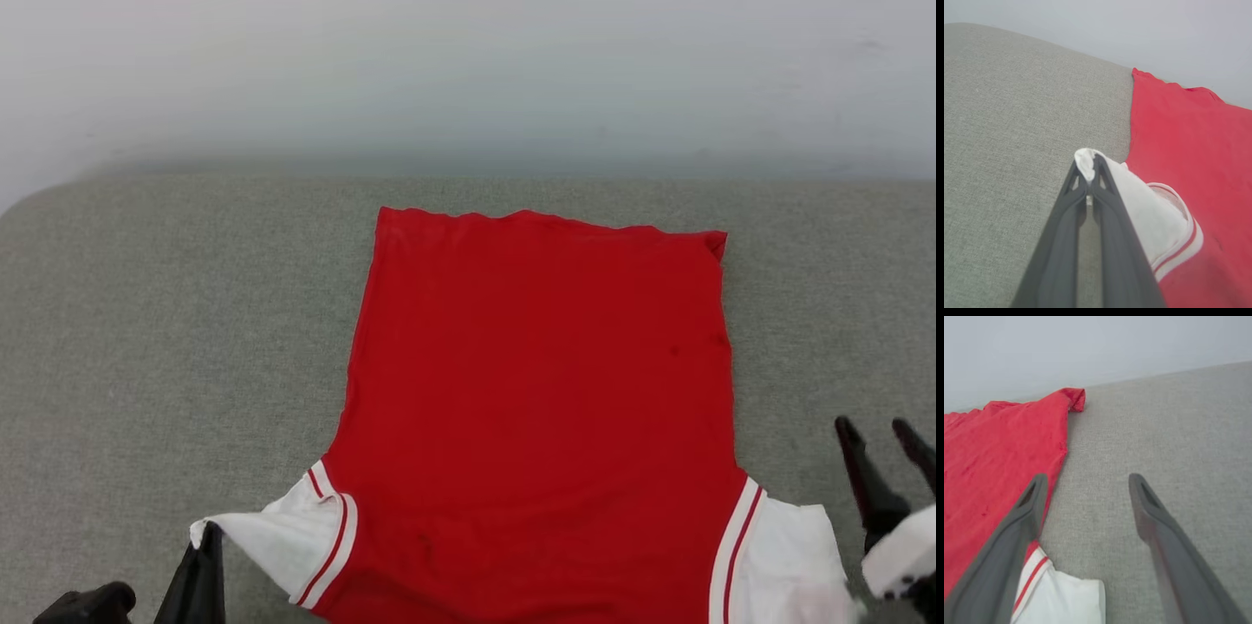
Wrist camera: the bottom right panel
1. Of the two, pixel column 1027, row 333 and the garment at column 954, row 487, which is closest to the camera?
The garment at column 954, row 487.
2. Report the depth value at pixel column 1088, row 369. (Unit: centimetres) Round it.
About 52 cm.
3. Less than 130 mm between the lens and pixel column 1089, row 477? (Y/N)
N.
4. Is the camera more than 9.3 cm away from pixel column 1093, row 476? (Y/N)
Y.
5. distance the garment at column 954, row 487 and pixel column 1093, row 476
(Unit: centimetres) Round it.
About 17 cm.
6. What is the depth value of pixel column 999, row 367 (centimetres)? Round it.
About 53 cm.
